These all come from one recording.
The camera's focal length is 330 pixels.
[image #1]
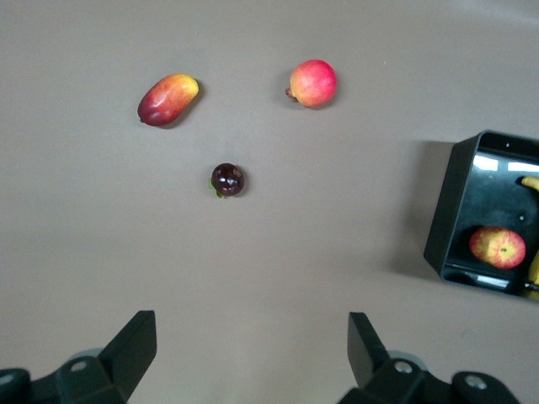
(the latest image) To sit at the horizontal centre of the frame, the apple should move left.
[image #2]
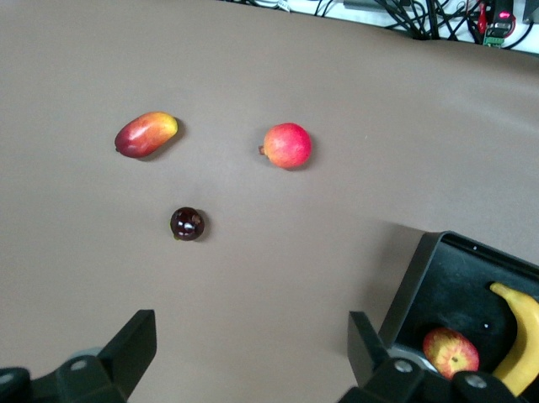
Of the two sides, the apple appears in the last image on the right.
